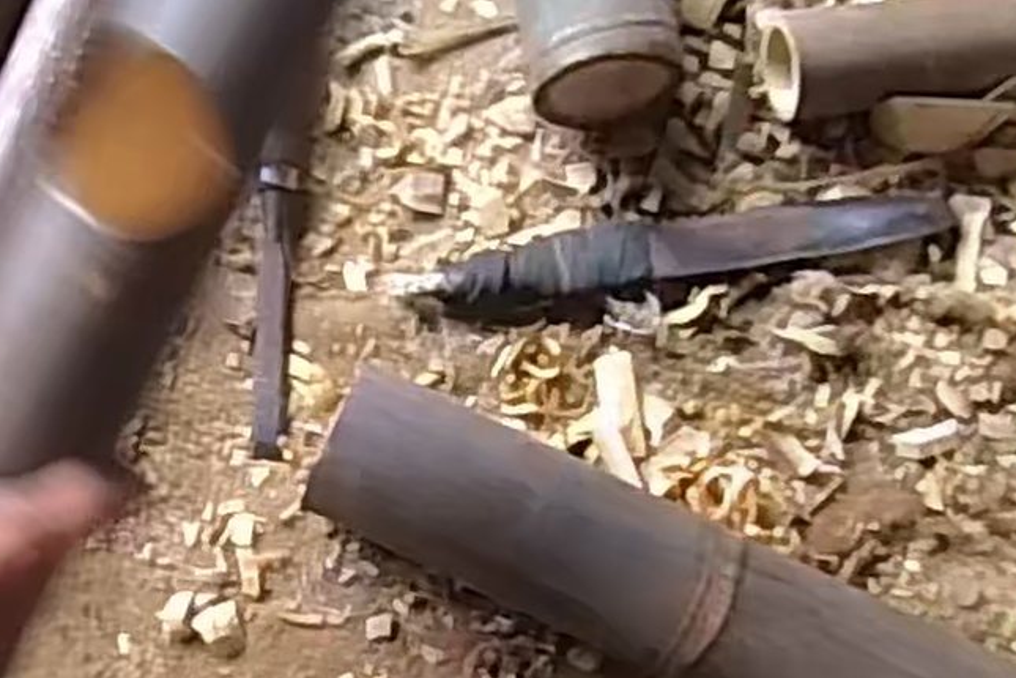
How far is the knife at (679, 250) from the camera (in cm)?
63.7
